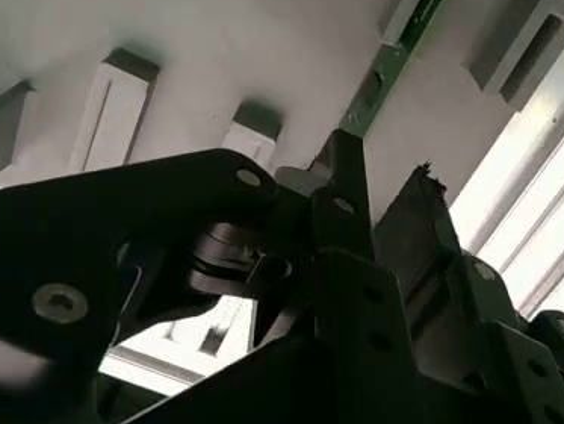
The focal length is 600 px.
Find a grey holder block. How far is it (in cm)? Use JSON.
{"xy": [539, 21], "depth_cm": 17.7}
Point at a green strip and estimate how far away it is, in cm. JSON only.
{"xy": [390, 61], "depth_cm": 19.5}
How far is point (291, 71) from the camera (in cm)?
20.9
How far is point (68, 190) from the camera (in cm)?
8.8
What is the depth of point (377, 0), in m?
0.196
